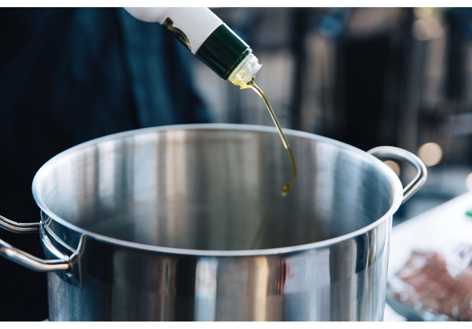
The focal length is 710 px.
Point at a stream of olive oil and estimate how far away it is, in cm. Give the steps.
Location: (287, 148)
Edge pixels: (253, 78), (254, 247)
Size in the image = sqrt((254 - 253)^2 + (247 - 78)^2) = 169 px
Real size ≈ 15.9 cm
Distance = focal length * real size / size in the image = 710 * 15.9 / 169 = 66.8 cm
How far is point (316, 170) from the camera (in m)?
0.670
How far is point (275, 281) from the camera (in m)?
0.452
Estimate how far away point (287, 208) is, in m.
0.710
